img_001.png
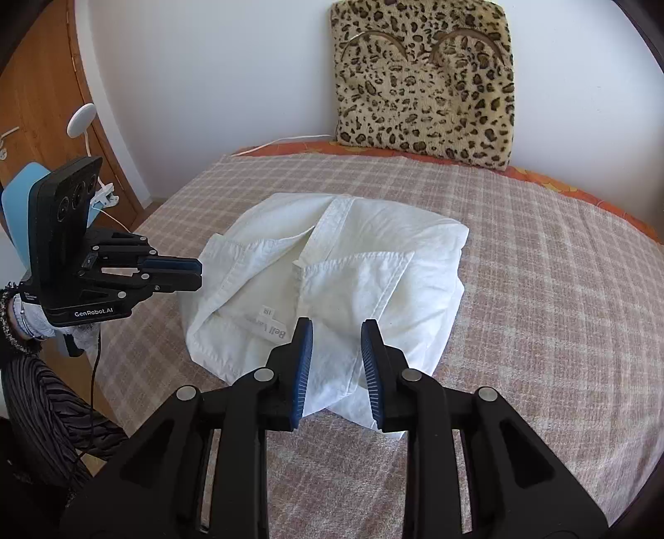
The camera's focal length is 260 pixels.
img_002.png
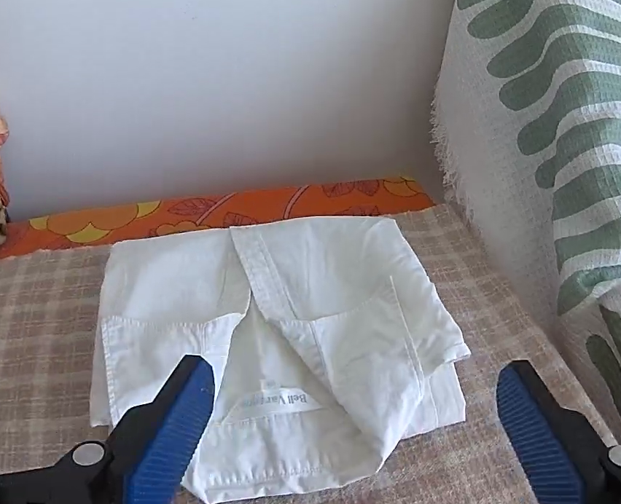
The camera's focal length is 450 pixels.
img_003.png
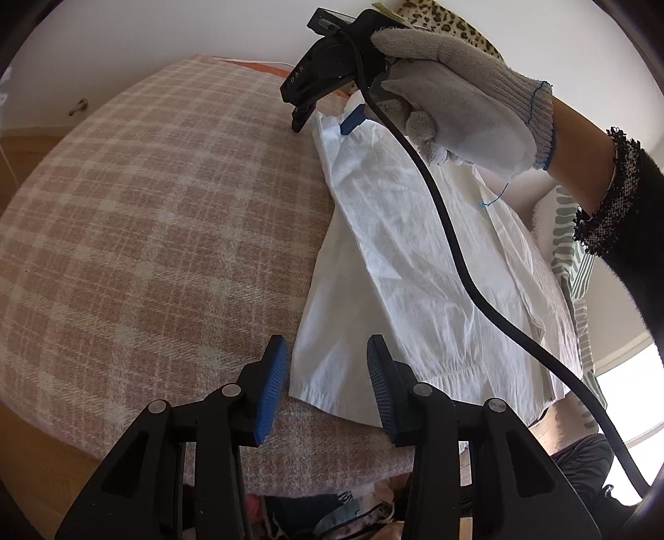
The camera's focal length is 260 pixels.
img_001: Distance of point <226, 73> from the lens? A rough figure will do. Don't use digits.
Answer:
Sixty-three centimetres.
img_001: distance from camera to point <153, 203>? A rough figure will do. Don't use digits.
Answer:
One hundred forty-four centimetres.
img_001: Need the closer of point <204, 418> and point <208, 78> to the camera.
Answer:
Point <204, 418>.
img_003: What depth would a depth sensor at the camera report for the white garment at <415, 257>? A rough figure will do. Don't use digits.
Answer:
Twenty centimetres.
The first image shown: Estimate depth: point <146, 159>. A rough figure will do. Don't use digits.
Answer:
One hundred thirteen centimetres.
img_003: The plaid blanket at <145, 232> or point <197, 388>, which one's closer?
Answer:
Point <197, 388>.
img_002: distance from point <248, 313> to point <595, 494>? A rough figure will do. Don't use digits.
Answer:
Twenty-seven centimetres.
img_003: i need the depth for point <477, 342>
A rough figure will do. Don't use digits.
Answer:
Nineteen centimetres.
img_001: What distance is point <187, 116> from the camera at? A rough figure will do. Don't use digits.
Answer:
Eighty-two centimetres.
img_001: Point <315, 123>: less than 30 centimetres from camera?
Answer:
No.
